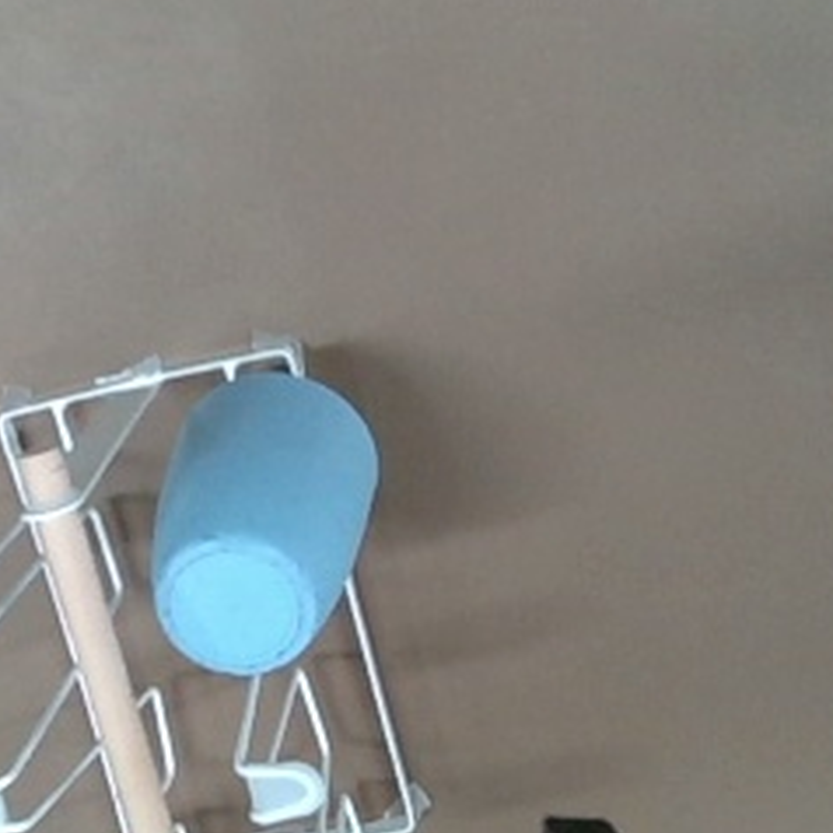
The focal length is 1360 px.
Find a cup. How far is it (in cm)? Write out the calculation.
Location: (267, 519)
Edge pixels: (162, 492), (355, 556)
Size in the image = sqrt((355 - 162)**2 + (556 - 492)**2) = 203 px
Physical size ~ 6.9 cm
Distance from the camera = focal length * physical size / size in the image = 1360 * 6.9 / 203 = 46.2 cm
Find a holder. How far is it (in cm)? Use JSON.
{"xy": [131, 789], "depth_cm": 43.3}
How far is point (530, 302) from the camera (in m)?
0.558
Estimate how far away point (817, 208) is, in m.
0.536
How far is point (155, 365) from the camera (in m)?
0.581
